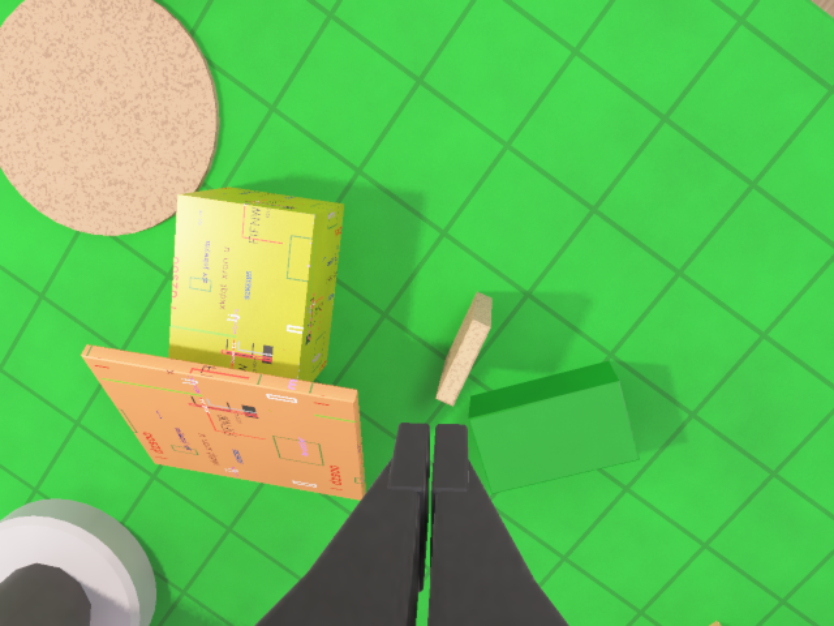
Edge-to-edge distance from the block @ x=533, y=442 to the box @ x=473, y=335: 0.6 inches
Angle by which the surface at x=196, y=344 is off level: 0°
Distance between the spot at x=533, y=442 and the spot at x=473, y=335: 2.4 inches
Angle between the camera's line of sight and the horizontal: 76°
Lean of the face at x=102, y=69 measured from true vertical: 90°
